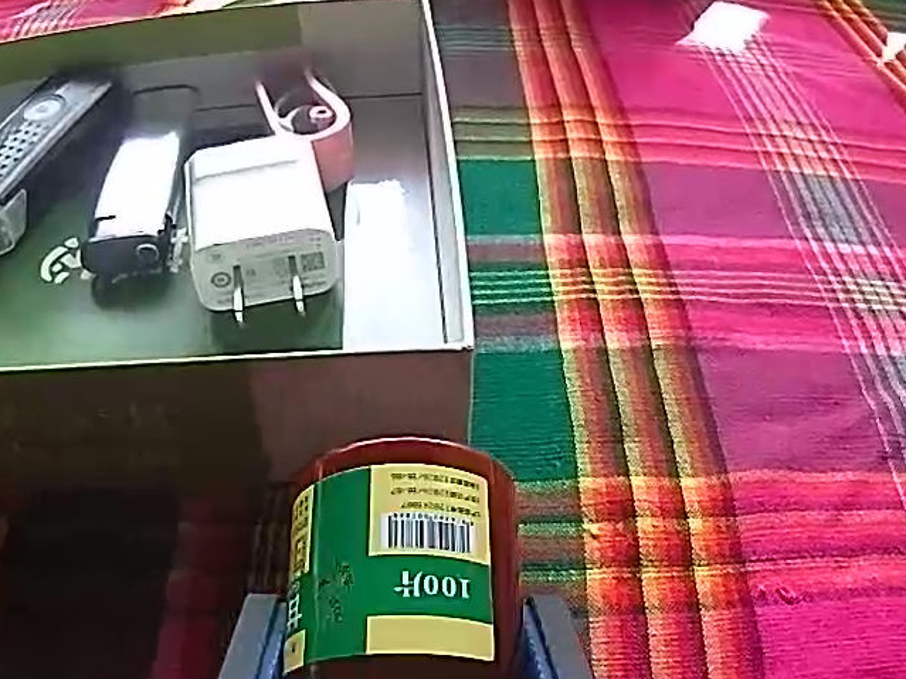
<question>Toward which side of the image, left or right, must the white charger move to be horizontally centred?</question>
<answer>Right.</answer>
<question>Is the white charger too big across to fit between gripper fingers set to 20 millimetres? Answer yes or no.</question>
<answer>Yes.</answer>
